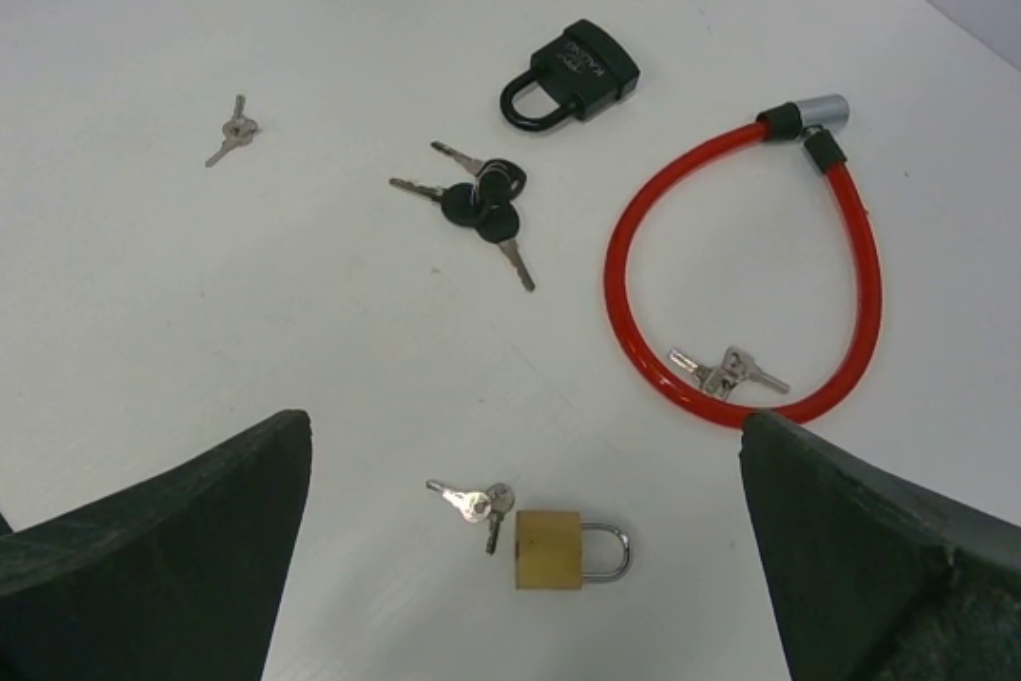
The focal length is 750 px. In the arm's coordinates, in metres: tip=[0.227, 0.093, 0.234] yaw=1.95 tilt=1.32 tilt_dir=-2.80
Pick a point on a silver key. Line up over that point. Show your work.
Silver key: pixel (474, 505)
Spot straight below the gripper: (467, 581)
Error right in the image ~ 0.002 m
Error up in the image ~ 0.037 m
Image right, in the arm's axes = (cos(yaw), sin(yaw)) = (cos(1.95), sin(1.95)) = (-0.370, 0.929)
Image up, in the arm's axes = (-sin(yaw), cos(yaw)) = (-0.929, -0.370)
Move = error right * image right + error up * image up = 0.002 * (-0.370, 0.929) + 0.037 * (-0.929, -0.370) = (-0.035, -0.012) m
Target = tip + move = (0.227, 0.093) + (-0.035, -0.012) = (0.192, 0.081) m
Length of the move = sqrt((-0.035)**2 + (-0.012)**2) = 0.037 m
Lined up before the move (within 0.02 m)? 0.037 >= 0.02, so no
